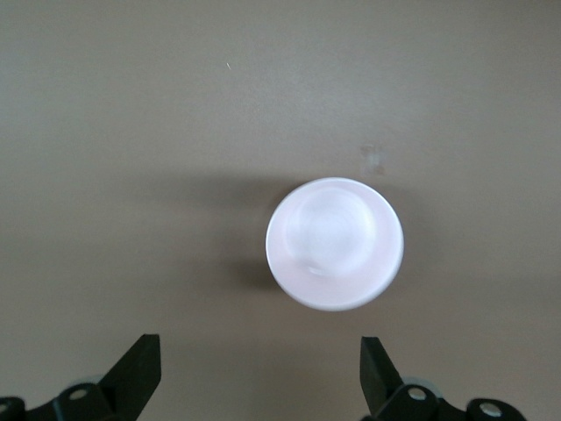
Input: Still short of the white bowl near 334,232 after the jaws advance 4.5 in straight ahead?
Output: yep
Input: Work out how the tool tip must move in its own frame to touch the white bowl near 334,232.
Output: 61 mm to the right, 28 mm up, 181 mm forward
